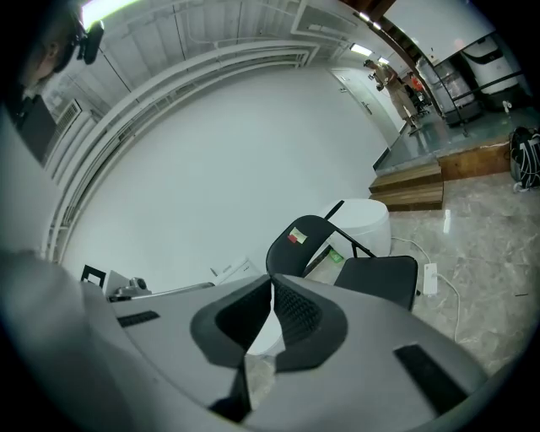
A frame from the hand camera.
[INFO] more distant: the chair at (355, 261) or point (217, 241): point (217, 241)
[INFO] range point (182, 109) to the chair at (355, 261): 229.9 cm
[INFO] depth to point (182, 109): 114.1 cm
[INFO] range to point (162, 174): 109.6 cm
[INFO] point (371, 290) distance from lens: 42.7 cm
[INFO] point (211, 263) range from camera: 117.2 cm
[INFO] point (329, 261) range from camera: 133.3 cm
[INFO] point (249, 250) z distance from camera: 126.2 cm
